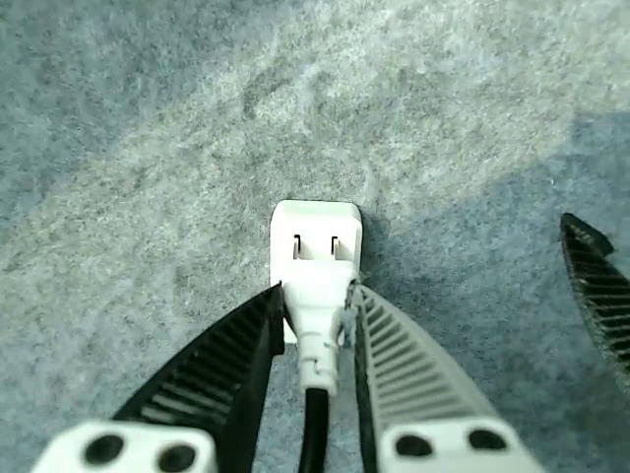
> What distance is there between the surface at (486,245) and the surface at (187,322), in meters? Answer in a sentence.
The straight-line distance between the surface at (486,245) and the surface at (187,322) is 0.116 m.
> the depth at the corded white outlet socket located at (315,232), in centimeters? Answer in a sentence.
Seen from the camera, the corded white outlet socket located at (315,232) lies at a depth of 14.2 cm.
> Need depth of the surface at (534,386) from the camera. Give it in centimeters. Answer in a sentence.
The range from the camera to the surface at (534,386) is 17.7 cm.
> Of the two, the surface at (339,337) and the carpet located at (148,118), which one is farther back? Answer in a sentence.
Of the surface at (339,337) and the carpet located at (148,118), the more remote from the camera is the carpet located at (148,118).
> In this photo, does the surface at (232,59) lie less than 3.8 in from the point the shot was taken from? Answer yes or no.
No.
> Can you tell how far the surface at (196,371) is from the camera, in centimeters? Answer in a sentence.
From where the picture was taken, the surface at (196,371) is about 9.4 cm away.
